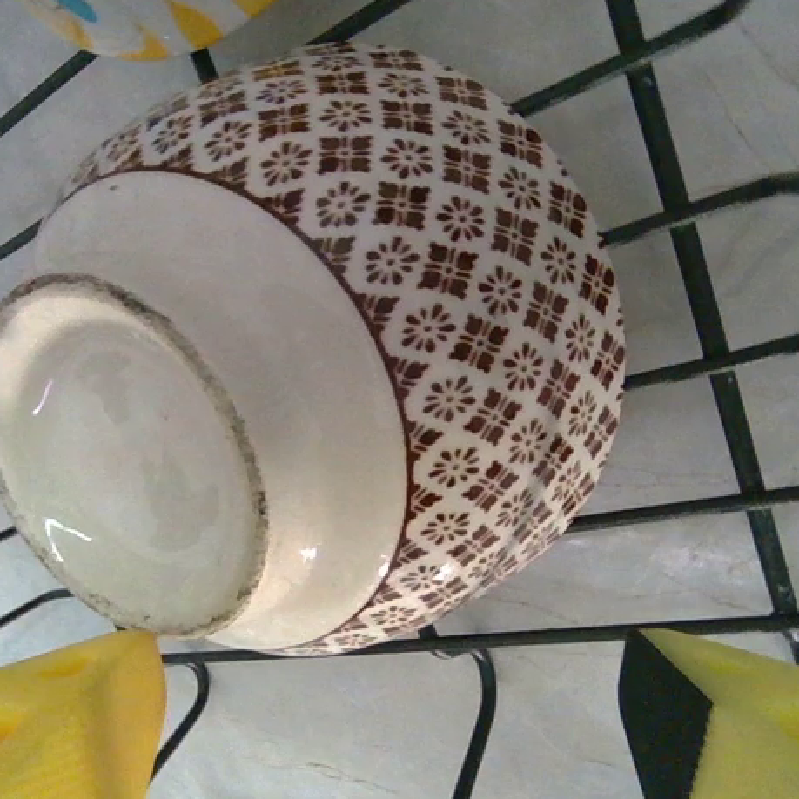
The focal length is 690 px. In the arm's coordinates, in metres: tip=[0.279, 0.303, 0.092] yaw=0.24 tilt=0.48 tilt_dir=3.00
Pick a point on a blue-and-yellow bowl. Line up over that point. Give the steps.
Blue-and-yellow bowl: pixel (148, 14)
Where the gripper would land: (412, 639)
Offset right in the image ≈ -0.064 m
Offset up in the image ≈ 0.095 m
Image right, in the arm's axes = (cos(yaw), sin(yaw)) = (cos(0.24), sin(0.24)) = (0.971, 0.238)
Image up, in the arm's axes = (-sin(yaw), cos(yaw)) = (-0.238, 0.971)
Move = offset right · image right + offset up · image up = -0.064 · (0.971, 0.238) + 0.095 · (-0.238, 0.971) = (-0.085, 0.077) m
New position = tip + move = (0.279, 0.303) + (-0.085, 0.077) = (0.194, 0.380) m
Distance to move = √((-0.085)² + 0.077²) = 0.115 m
Lined up already (within 0.02 m)? 0.115 ≥ 0.02, so no
